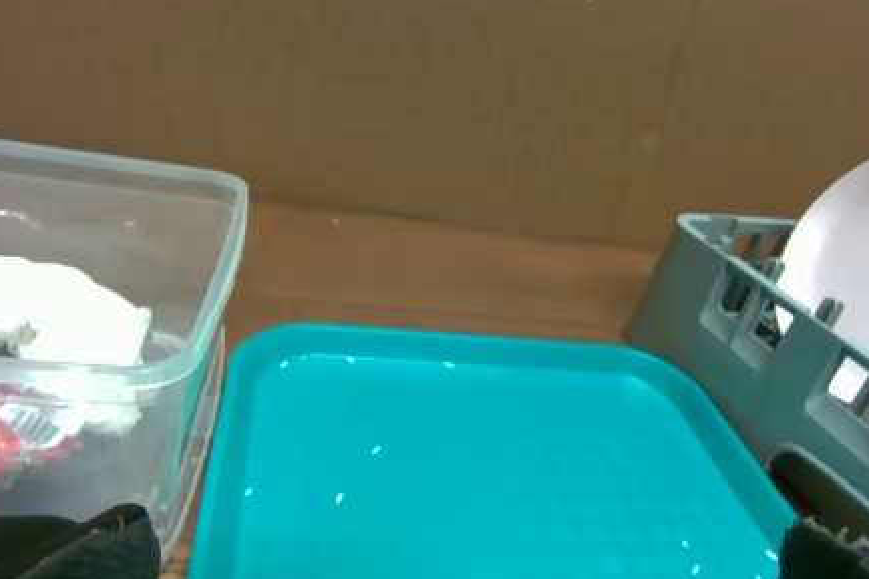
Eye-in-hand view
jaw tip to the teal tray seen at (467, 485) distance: 247 millimetres
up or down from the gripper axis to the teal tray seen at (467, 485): down
